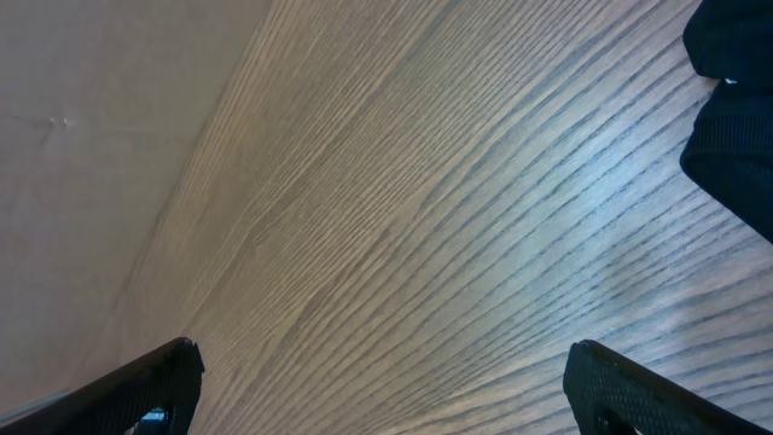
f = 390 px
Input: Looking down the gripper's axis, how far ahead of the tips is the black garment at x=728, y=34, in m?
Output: approximately 0.10 meters
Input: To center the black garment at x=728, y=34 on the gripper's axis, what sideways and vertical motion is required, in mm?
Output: 139 millimeters right, then 72 millimeters up
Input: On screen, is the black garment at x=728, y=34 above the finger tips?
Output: yes
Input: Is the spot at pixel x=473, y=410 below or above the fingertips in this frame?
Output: below
